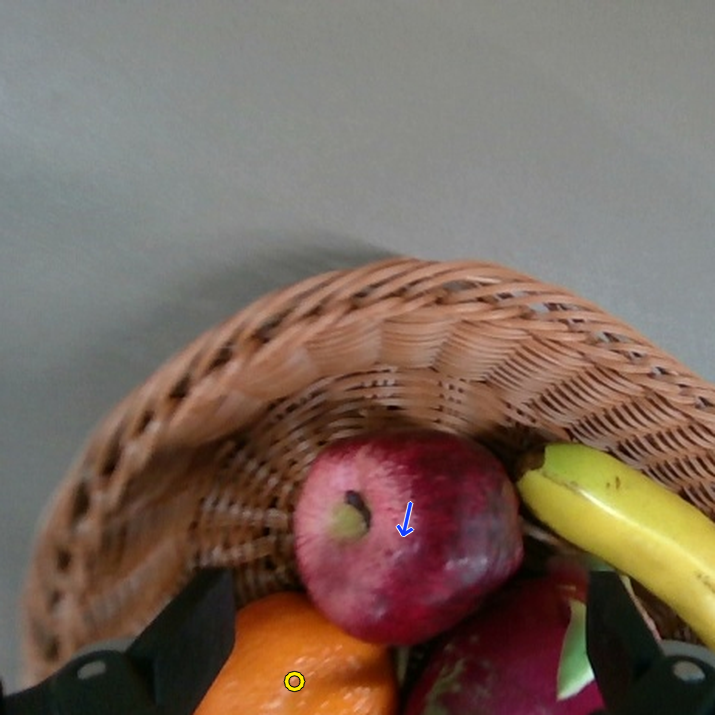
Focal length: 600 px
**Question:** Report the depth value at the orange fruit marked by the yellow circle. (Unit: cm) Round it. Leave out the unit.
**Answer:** 19

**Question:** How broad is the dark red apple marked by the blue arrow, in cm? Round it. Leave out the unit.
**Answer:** 8

